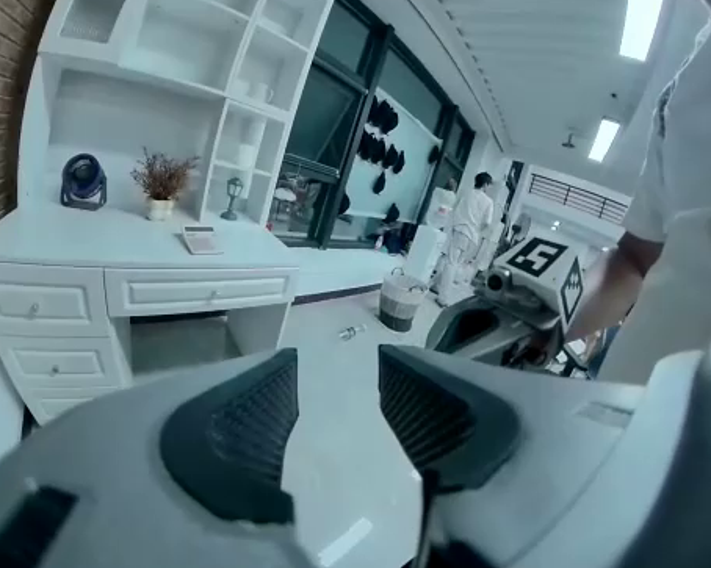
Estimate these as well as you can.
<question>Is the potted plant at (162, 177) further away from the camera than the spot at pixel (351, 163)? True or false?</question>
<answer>False.</answer>
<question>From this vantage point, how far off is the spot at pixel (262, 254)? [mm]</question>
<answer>762 millimeters.</answer>
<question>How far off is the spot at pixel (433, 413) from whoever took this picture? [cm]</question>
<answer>8.7 centimeters.</answer>
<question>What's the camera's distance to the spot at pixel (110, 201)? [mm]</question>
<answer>642 millimeters.</answer>
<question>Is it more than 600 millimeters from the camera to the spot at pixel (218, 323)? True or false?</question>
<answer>True.</answer>
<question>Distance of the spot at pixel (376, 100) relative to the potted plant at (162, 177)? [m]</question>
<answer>1.986 meters.</answer>
